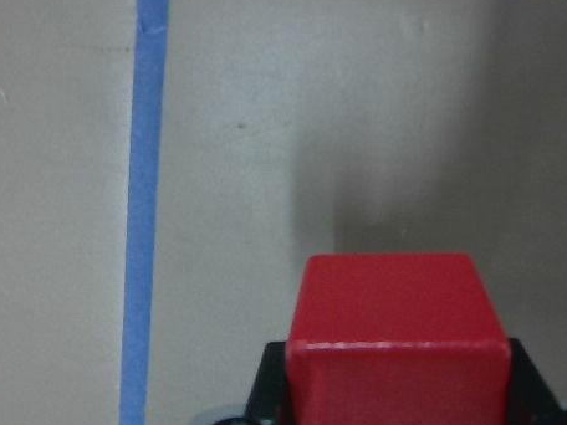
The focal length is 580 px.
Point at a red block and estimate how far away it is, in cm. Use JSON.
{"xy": [398, 349], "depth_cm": 12.6}
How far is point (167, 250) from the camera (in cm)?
20.3
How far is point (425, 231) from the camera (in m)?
0.20
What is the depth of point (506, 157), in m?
0.19
